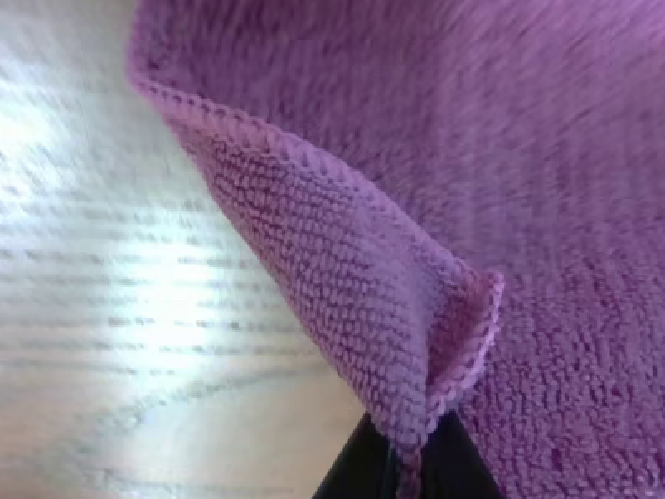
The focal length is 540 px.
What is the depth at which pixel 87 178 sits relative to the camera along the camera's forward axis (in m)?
0.134

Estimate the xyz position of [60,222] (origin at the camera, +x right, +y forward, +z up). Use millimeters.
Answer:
(-65, 139, 7)

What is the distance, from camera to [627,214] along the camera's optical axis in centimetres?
14.4

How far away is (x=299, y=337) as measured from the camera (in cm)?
18.2

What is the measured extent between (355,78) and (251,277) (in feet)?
0.223

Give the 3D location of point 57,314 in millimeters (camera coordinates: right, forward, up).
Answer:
(-72, 154, -17)

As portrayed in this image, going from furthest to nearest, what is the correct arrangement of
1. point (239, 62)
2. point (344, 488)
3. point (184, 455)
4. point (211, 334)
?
point (184, 455), point (211, 334), point (239, 62), point (344, 488)

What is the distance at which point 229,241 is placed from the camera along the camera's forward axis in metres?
0.154

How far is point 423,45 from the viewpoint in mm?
122

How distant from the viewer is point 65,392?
0.558 ft

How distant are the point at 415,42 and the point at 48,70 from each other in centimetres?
7.8

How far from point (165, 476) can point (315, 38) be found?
164 mm

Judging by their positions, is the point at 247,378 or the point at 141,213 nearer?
the point at 141,213

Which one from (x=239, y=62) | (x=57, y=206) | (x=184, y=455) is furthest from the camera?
(x=184, y=455)

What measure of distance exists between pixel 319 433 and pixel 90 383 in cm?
8.6

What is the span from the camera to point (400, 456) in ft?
0.246

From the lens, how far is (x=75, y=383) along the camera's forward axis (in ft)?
0.556

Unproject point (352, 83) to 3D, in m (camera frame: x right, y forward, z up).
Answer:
(0.005, 0.124, 0.038)

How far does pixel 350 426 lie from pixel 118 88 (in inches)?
5.97

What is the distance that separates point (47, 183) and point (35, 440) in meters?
0.090

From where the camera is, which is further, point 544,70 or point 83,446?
point 83,446

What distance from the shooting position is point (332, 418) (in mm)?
211

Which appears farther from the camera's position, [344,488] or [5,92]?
[5,92]
